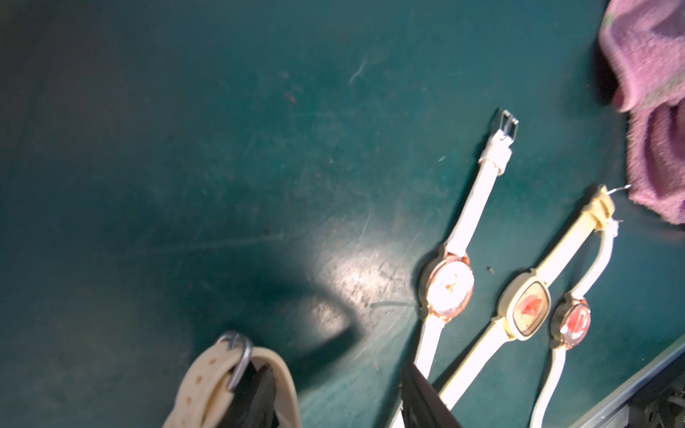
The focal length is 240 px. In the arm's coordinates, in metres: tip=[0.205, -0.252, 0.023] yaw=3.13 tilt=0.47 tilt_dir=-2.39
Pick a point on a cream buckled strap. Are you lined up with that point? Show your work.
Cream buckled strap: at (207, 373)
Going straight down, the gripper lands at: (327, 348)
Gap right in the picture: about -0.045 m
Gap up in the picture: about 0.009 m (as if seen from straight overhead; perspective puts the point's pixel below the landing spot)
Picture right, in the arm's axes = (cos(yaw), sin(yaw)) = (cos(3.13), sin(3.13)) = (-1.000, 0.012)
Picture up, in the arm's axes = (-sin(yaw), cos(yaw)) = (-0.012, -1.000)
Move = gap right * picture right + gap up * picture up = -0.045 * (-1.000, 0.012) + 0.009 * (-0.012, -1.000) = (0.045, -0.010) m
Goal = tip + move = (0.205, -0.252) + (0.045, -0.010) = (0.250, -0.262) m
Distance to move = sqrt(0.045^2 + (-0.010)^2) = 0.046 m
Lined up (within 0.02 m)? 0.046 >= 0.02, so no
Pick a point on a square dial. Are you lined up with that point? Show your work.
Square dial: at (528, 310)
Going straight down, the gripper lands at: (327, 348)
Gap right in the picture: about 0.121 m
Gap up in the picture: about 0.000 m
Picture right, in the arm's axes = (cos(yaw), sin(yaw)) = (cos(3.13), sin(3.13)) = (-1.000, 0.012)
Picture up, in the arm's axes = (-sin(yaw), cos(yaw)) = (-0.012, -1.000)
Move = gap right * picture right + gap up * picture up = 0.121 * (-1.000, 0.012) + 0.000 * (-0.012, -1.000) = (-0.121, 0.001) m
Goal = tip + move = (0.205, -0.252) + (-0.121, 0.001) = (0.084, -0.251) m
Distance to move = sqrt((-0.121)^2 + 0.001^2) = 0.121 m
Lined up (within 0.02 m)? 0.121 >= 0.02, so no
